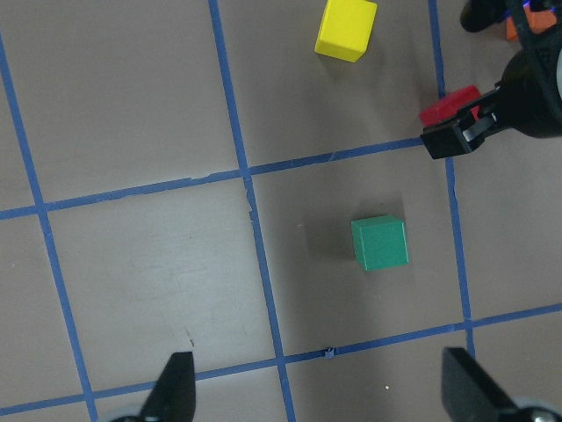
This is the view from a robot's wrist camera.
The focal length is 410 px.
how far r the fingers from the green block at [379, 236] approx. 11.6 inches
